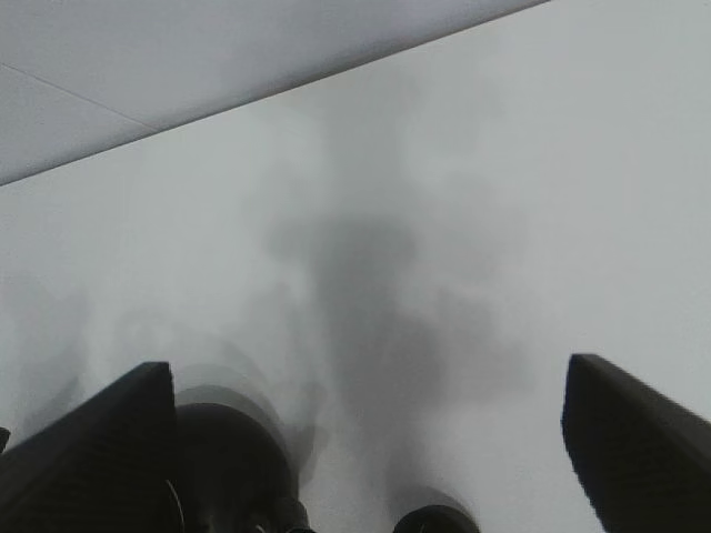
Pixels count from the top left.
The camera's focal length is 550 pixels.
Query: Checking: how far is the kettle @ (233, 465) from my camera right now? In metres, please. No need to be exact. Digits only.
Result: 0.32
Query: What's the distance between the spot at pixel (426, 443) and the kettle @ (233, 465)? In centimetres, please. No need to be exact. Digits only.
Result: 11
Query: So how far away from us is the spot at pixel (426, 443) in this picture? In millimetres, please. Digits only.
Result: 337
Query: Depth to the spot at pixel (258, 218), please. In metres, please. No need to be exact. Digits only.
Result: 0.43
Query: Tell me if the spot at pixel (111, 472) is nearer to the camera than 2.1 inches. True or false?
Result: false
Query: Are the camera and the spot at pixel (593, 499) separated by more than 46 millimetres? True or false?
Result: true
